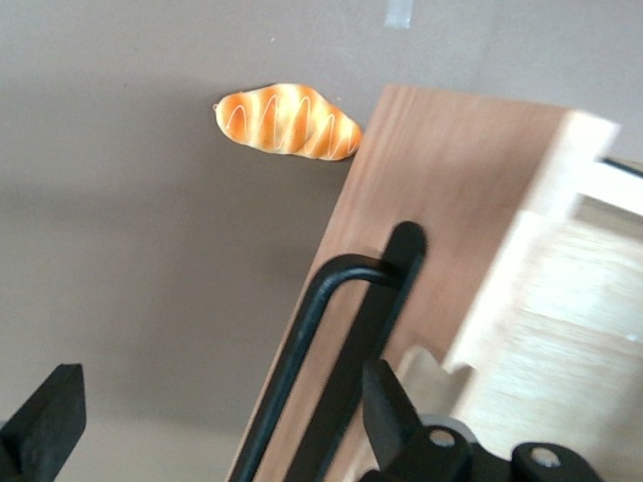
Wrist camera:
Q: how much do we translate the arm in the plane at right angles to the fingers to target the striped orange bread roll
(a) left: 33mm / down: 77mm
(b) left: 33mm / up: 77mm
(c) right: 33mm / up: 77mm
(d) right: 33mm / down: 77mm
A: c
Q: how far ahead along the gripper direction is the striped orange bread roll
(a) 1807mm
(b) 255mm
(c) 490mm
(d) 941mm
A: b
